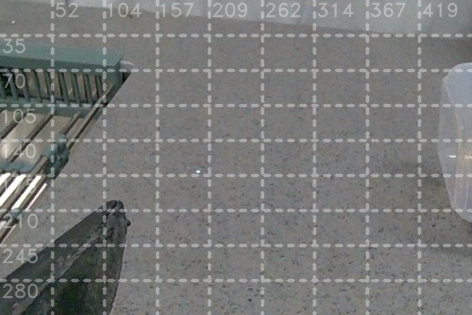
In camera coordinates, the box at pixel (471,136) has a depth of 31.4 centimetres.
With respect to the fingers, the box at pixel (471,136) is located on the right.
